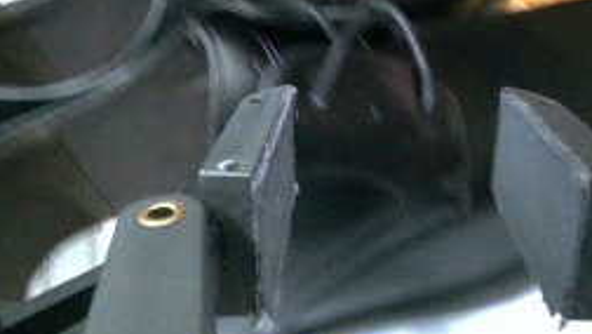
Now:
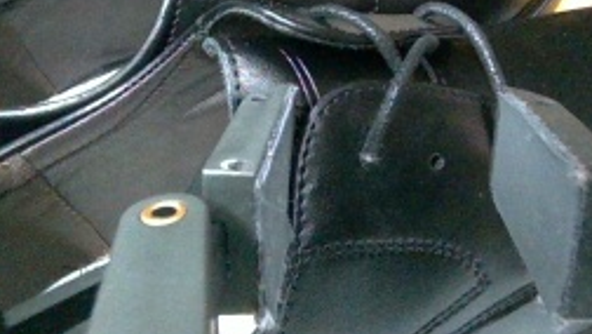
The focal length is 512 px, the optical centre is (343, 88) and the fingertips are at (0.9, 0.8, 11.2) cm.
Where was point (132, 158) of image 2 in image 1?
[131, 125]
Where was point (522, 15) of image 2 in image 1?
[461, 16]
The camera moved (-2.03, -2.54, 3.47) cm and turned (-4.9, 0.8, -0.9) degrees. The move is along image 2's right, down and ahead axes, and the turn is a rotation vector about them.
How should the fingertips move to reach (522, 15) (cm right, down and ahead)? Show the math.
Same point in image 1: (461, 16)
Lens distortion: small
Corrected for the turn = (461, 16) rotated by (4.9, -0.8, 0.9) degrees = (457, -27)
Disparity in x = 457 - 522 = -65 px
Pixels from centre = 457 - 343 = 114 px
Depth = (focal length × move right - pixels from centre × move ahead) / disparity = (512 × (-2.03) - 114 × 3.47) / (-65) = (-1039.36 - 395.58) / (-65) = -1434.94 / (-65) = 22.1 cm
Right of the camera = (x - centre x) × depth / focal length = (522 - 343) × 22.1 / 512 = 7.7 cm
Down from the camera = (y - centre y) × depth / focal length = (15 - 88) × 22.1 / 512 = -3.2 cm
From the fingertips = (right, down, depth) - fingertips = (7.7, -3.2, 22.1) - (0.9, 0.8, 11.2) = (6.8, -4.0, 10.9) cm
Is that point where the fingertips would close? no
